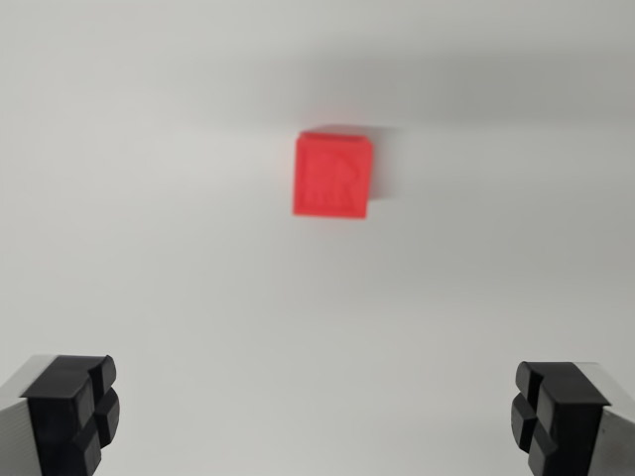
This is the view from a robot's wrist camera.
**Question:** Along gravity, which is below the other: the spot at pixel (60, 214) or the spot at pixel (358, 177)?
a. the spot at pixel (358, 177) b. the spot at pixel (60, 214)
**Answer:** b

